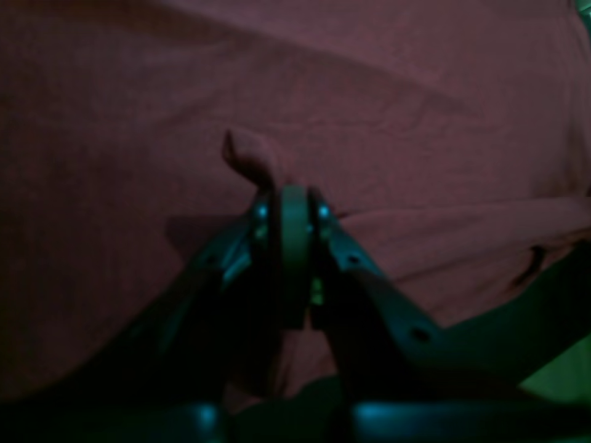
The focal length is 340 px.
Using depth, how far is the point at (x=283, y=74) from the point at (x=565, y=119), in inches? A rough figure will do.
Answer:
14 inches
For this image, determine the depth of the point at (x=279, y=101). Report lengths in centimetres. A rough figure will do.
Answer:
20 centimetres
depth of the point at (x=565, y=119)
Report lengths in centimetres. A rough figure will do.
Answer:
38 centimetres
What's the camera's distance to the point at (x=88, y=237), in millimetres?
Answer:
138 millimetres
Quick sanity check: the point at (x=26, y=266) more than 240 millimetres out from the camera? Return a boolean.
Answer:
false
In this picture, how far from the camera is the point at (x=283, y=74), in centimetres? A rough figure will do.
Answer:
21 centimetres
